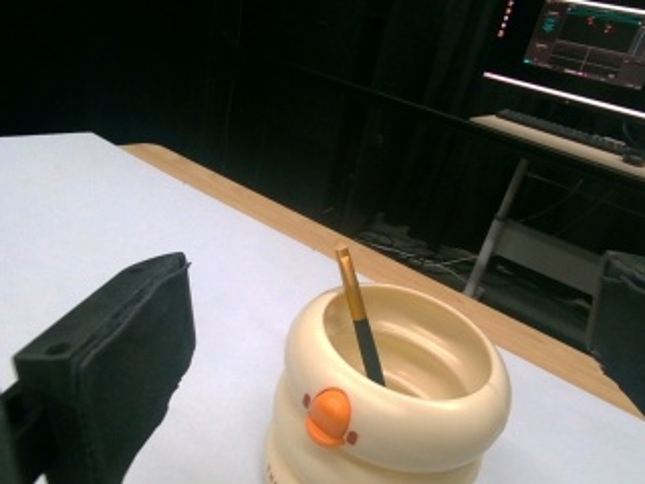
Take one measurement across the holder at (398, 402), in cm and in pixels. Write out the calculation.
Real size ≈ 10.1 cm
Edge pixels: (279, 384), (506, 384)
Apparent size = 506 − 279 = 227 px
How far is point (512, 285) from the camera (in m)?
2.034
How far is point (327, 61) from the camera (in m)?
1.480
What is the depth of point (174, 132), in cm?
150.7
